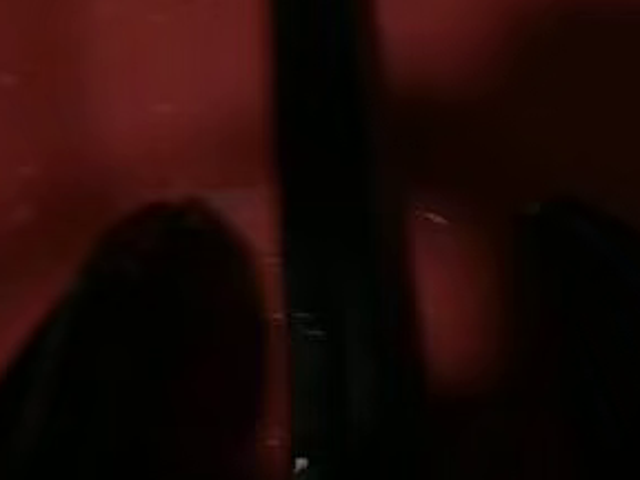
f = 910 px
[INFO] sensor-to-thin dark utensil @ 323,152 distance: 10.8cm
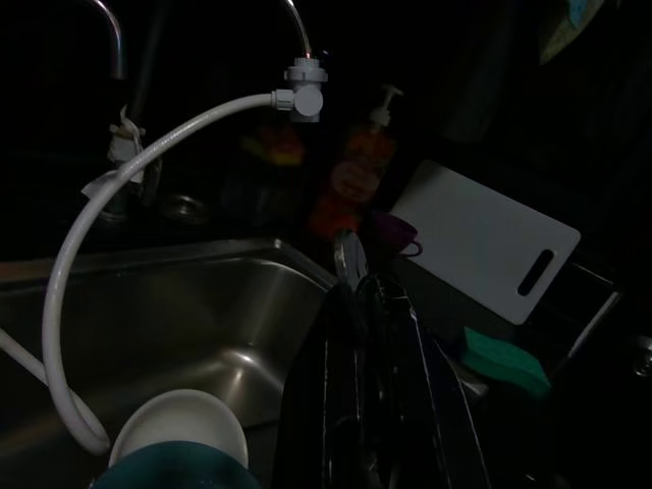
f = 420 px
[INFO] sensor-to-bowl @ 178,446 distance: 44.0cm
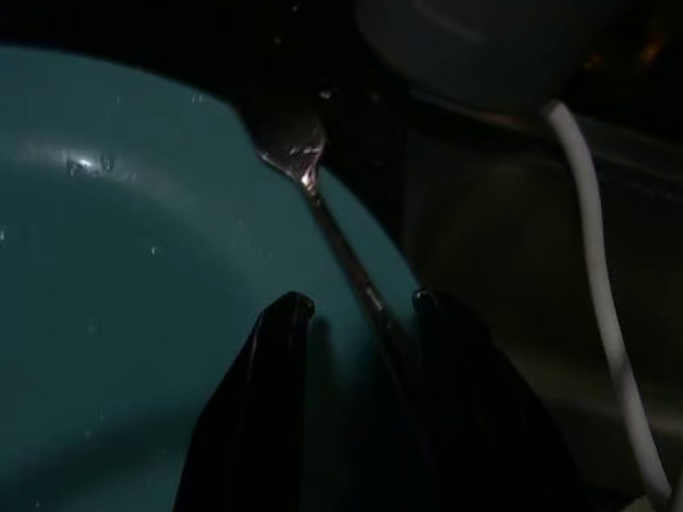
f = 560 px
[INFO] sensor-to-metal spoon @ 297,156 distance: 14.6cm
